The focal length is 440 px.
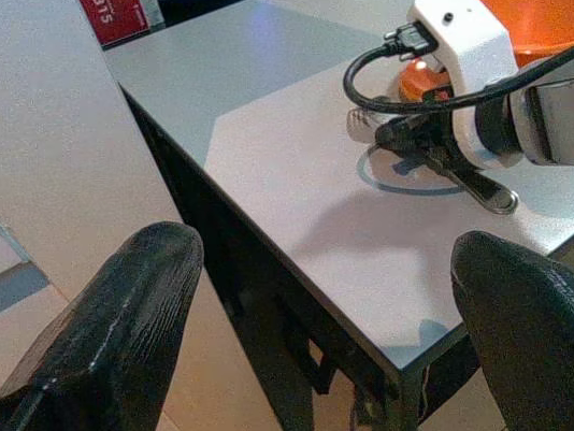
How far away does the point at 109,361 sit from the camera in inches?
2.34

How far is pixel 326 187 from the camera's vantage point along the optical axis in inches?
12.88

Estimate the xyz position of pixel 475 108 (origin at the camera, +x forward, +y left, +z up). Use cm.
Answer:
(24.0, -10.5, 6.0)

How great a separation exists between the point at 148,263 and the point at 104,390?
0.87 inches

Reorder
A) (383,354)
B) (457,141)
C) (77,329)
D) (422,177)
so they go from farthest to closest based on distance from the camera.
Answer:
(422,177), (457,141), (383,354), (77,329)

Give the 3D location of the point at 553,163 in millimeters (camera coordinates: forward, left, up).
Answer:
(216, -133, 26)

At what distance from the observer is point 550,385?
0.217 ft

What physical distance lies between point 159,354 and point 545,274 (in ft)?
0.22

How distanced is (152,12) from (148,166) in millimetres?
591

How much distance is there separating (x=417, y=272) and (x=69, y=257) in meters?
0.21

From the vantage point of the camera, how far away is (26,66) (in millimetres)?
208

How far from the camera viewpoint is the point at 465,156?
265mm

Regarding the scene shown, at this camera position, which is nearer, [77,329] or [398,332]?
[77,329]

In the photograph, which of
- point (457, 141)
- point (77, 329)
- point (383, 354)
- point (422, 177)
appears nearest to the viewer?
point (77, 329)

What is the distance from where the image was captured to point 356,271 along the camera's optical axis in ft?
0.87

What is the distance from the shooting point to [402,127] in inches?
11.95

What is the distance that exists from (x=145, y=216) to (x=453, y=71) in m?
0.21

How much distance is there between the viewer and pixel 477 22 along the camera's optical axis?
238mm

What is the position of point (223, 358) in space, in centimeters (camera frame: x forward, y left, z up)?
(42.1, 6.1, -13.7)

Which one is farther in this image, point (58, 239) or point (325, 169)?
point (325, 169)

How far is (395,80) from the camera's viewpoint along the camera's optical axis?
1.402 feet

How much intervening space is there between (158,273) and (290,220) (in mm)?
235
